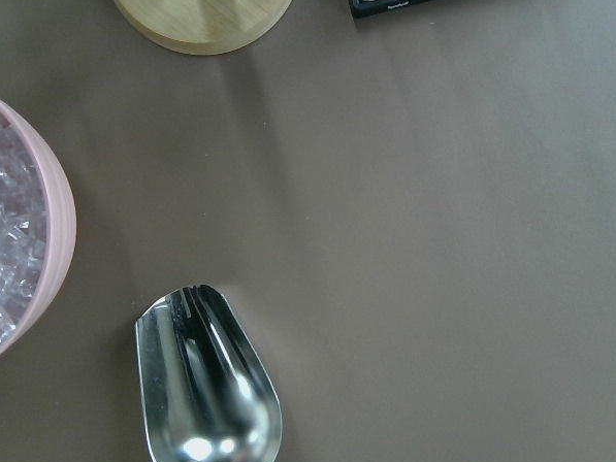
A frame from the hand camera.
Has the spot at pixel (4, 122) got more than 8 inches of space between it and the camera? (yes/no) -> yes
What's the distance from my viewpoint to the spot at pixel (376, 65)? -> 14.2 inches
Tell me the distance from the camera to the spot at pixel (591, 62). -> 14.1 inches
